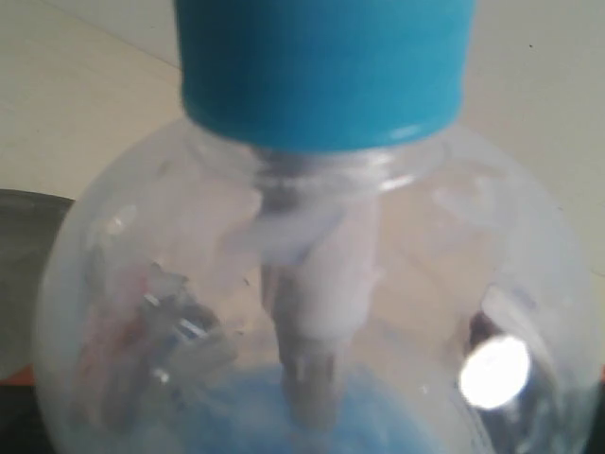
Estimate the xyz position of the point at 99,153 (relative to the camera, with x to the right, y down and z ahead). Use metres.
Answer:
(-0.168, -0.046, 0.391)

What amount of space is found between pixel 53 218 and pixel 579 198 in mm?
437

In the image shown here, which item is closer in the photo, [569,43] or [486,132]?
[569,43]

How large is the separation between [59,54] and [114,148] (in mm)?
200

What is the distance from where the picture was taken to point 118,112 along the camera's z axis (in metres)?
0.456

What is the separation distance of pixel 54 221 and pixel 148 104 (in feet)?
0.724

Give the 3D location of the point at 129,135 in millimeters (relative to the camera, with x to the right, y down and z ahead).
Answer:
(-156, -67, 427)

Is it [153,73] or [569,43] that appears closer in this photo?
[569,43]

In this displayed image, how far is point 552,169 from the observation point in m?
0.436

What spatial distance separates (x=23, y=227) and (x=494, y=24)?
15.65 inches

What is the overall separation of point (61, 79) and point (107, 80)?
44 mm

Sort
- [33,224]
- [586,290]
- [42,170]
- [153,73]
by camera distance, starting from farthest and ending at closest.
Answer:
[153,73], [586,290], [42,170], [33,224]

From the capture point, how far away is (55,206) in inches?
11.86

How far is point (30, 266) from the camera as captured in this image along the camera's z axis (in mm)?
271

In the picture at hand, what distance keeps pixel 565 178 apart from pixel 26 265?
0.438 m

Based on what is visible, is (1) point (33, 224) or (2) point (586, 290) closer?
(1) point (33, 224)

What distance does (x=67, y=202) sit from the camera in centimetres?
30.5

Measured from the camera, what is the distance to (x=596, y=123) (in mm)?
403

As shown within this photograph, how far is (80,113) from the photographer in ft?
1.430

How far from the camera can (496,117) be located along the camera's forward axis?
439 millimetres

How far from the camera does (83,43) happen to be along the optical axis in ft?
1.845

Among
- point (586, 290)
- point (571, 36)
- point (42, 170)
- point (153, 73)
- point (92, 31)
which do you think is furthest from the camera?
point (92, 31)

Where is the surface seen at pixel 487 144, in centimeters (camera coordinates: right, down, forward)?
(18.0, -6.2, 45.4)
